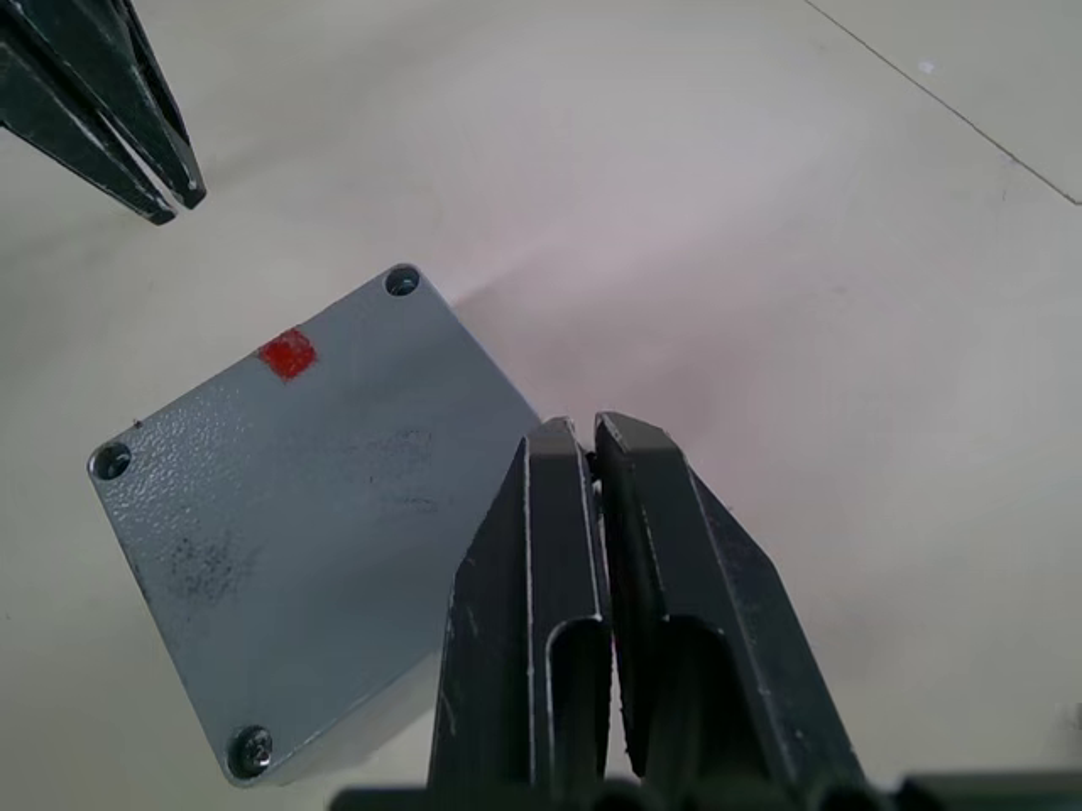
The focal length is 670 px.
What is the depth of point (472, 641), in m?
0.061
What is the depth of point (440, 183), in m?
0.221
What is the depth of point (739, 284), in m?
0.195
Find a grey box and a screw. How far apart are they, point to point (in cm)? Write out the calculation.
Grey box: pixel (295, 507), depth ≈ 12.2 cm
Screw: pixel (254, 744), depth ≈ 10.6 cm
Offset in the image plane ≈ 3.5 cm
Depth offset = 12.2 − 10.6 = 1.6 cm
Distance = √(offset in the image plane² + depth offset²) = √(3.5² + 1.6²) = 3.8 cm
